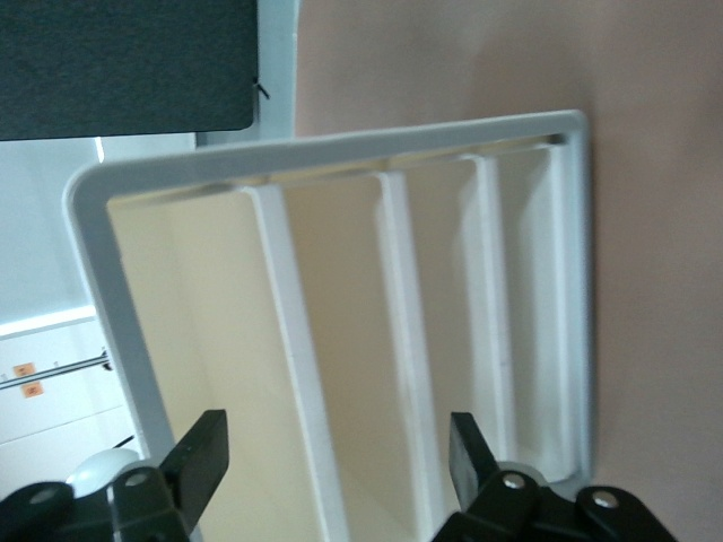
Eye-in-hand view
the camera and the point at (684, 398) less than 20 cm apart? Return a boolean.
false
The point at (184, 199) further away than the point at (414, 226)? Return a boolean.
false
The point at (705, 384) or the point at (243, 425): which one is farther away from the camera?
the point at (705, 384)
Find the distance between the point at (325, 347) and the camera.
21.5 cm
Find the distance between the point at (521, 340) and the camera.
31.9 cm
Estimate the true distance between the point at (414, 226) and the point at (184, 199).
12.1 cm
